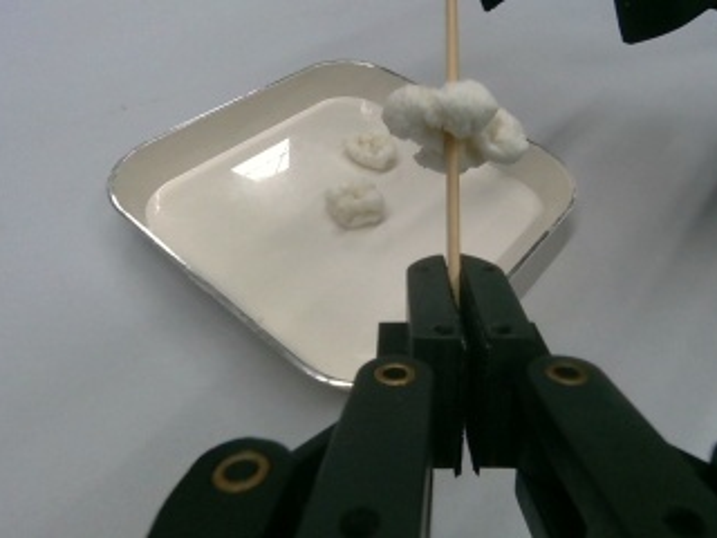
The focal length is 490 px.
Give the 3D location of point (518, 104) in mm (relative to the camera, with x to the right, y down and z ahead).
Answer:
(94, -96, 276)

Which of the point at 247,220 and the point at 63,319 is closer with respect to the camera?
the point at 63,319

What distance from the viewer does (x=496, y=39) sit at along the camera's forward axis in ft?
1.08

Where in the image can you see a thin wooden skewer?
(453,68)

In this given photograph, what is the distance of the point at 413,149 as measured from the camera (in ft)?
0.78

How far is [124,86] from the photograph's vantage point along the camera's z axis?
27.0 cm

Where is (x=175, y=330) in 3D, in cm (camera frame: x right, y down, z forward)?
(-6.2, 2.1, 17.3)

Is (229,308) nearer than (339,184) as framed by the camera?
Yes

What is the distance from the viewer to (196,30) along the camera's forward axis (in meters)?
0.32

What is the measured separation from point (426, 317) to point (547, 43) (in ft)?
1.06

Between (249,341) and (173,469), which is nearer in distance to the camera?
(173,469)

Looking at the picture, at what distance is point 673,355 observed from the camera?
17.0cm

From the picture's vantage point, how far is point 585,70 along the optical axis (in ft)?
1.00

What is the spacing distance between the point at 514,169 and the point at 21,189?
0.22 m

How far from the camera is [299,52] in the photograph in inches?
11.89

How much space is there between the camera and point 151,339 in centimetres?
17.0

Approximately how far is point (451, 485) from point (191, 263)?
0.12 metres

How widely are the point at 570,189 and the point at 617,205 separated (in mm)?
40
